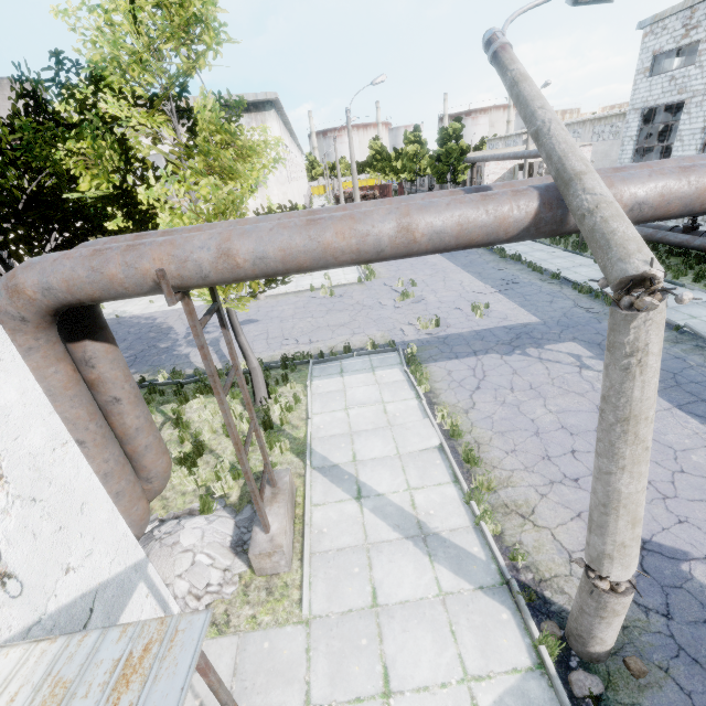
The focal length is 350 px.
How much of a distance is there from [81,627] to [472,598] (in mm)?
4846

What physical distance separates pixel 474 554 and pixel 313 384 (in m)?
6.59

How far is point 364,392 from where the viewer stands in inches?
404

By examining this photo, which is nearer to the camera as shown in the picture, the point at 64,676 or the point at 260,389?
the point at 64,676

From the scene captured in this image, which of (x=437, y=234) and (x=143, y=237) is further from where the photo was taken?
(x=143, y=237)

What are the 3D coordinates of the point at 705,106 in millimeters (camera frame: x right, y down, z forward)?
(18237, -12757, 18266)

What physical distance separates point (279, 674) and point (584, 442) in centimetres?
702

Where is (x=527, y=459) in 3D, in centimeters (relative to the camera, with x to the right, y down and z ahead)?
(366, 223, 739)

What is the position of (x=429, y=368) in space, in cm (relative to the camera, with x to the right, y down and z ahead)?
(239, 50, 1102)

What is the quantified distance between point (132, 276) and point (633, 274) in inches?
182

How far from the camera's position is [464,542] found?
5.98 m

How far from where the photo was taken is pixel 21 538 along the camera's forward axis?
295 cm

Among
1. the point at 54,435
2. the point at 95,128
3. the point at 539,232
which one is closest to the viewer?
the point at 54,435

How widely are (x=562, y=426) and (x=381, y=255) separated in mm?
6805

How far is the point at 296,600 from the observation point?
216 inches

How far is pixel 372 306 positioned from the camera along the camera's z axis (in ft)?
54.3

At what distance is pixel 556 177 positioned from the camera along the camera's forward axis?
3627mm

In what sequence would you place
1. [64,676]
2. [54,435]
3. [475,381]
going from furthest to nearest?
[475,381] > [54,435] > [64,676]

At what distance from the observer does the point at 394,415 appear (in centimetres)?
920

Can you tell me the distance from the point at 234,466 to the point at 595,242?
798 cm

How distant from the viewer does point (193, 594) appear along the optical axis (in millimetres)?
5609

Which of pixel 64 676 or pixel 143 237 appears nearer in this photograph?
pixel 64 676

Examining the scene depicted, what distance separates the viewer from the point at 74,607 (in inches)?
132
